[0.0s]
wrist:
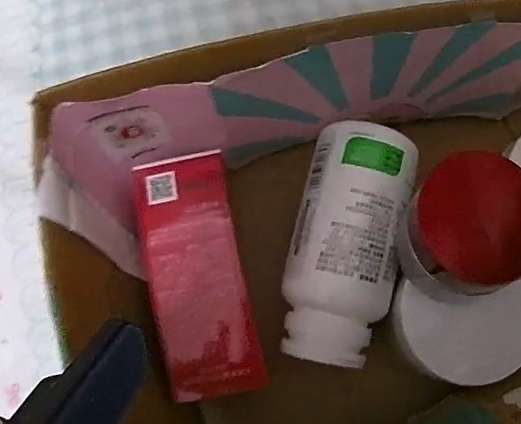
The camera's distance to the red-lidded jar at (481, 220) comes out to 16.1 cm.
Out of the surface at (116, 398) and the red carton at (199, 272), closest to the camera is the surface at (116, 398).
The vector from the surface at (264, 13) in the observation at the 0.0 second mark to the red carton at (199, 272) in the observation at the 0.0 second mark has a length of 15.5 cm.
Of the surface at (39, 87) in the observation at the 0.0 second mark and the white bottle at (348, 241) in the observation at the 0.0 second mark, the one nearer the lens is the white bottle at (348, 241) in the observation at the 0.0 second mark.
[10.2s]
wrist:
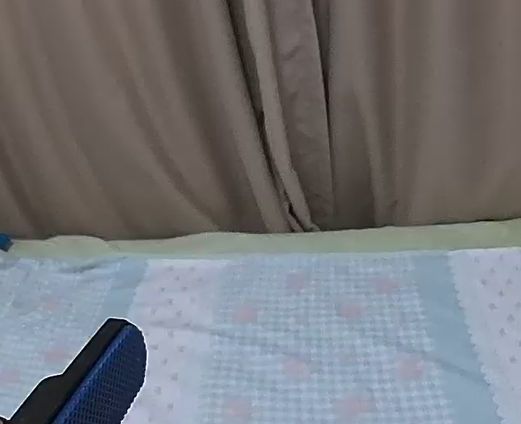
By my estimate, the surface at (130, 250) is 103.3 cm from the camera.
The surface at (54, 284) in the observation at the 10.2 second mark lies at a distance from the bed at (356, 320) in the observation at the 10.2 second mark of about 60.0 cm.
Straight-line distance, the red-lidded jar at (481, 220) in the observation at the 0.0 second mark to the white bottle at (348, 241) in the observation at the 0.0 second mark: 5.5 cm.
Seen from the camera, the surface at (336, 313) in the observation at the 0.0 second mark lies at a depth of 19.5 cm.
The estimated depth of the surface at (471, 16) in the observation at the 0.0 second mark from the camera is 16.7 cm.
